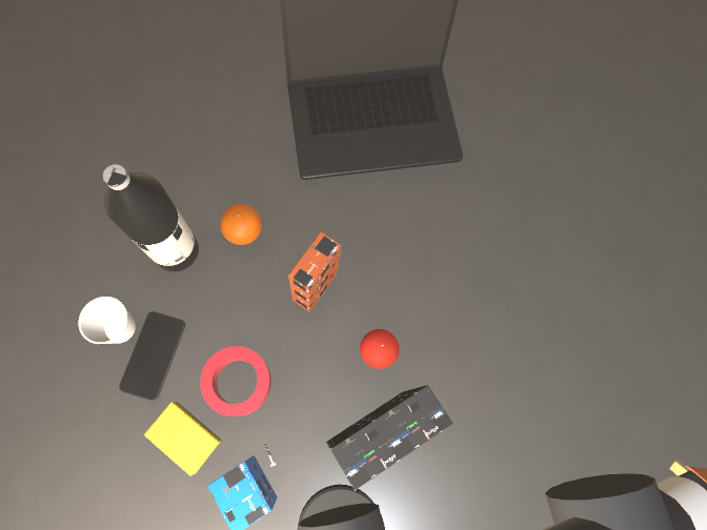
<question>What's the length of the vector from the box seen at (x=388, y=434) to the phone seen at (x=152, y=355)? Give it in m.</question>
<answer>Roughly 0.455m in a straight line.</answer>
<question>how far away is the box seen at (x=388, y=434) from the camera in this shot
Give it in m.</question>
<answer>About 0.677m from the camera.</answer>
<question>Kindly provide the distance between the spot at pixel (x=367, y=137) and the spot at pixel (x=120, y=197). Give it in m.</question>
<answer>About 0.527m.</answer>
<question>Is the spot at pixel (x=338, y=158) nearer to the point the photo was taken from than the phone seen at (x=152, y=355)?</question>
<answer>no</answer>
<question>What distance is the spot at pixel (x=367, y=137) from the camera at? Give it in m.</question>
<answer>I'd say 1.032m.</answer>
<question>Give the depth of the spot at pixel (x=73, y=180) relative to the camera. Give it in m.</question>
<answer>It's 0.968m away.</answer>
